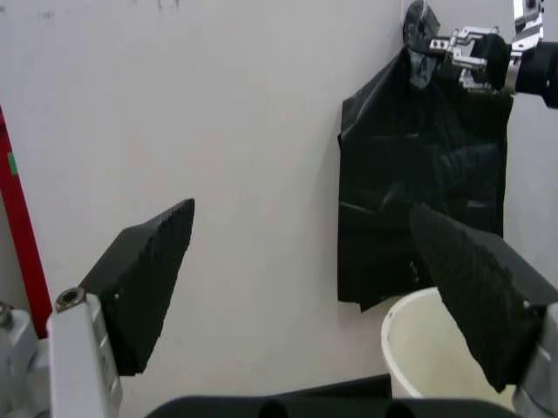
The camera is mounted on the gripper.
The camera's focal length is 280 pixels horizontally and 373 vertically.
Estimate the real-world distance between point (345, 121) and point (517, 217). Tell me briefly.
It comes to 414 millimeters.
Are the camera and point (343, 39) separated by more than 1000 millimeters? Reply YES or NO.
NO
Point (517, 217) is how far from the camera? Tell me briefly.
Somewhere near 600 millimeters.
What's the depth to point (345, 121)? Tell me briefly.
It's about 519 millimeters away.
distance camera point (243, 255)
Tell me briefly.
I'd estimate 577 millimeters.
